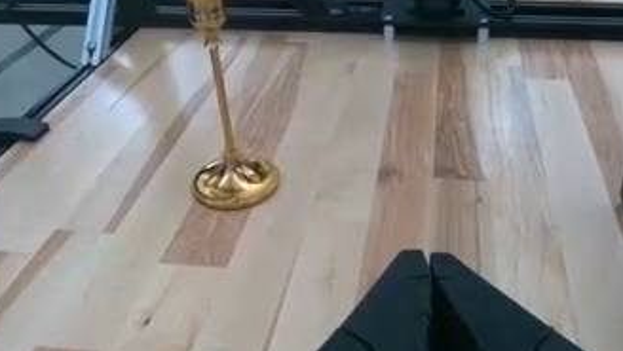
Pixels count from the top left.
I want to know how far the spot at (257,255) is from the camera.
40.8 centimetres
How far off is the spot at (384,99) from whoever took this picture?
57.3 centimetres
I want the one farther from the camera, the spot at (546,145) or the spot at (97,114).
the spot at (97,114)
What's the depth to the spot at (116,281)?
39.6 centimetres
